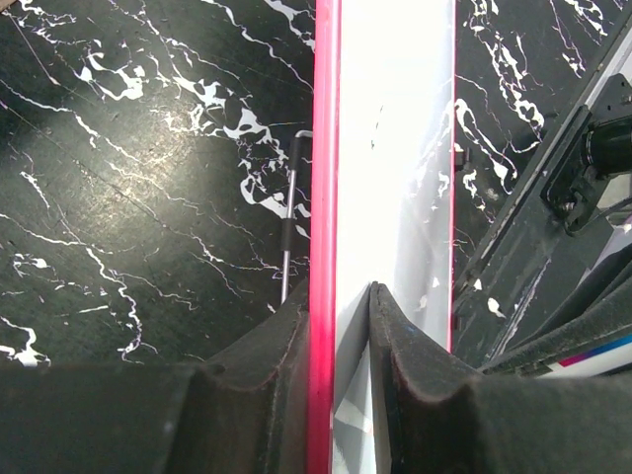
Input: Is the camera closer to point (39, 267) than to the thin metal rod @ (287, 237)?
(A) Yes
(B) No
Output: (A)
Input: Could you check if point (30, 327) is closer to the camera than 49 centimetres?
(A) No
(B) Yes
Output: (B)
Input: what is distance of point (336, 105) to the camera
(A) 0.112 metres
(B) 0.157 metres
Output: (A)
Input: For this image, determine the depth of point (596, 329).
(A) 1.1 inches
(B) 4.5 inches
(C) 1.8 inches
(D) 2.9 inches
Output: (B)
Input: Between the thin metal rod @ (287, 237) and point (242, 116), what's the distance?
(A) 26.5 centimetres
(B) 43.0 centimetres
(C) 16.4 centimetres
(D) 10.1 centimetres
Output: (D)
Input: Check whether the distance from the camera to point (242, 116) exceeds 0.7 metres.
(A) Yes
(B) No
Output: (B)
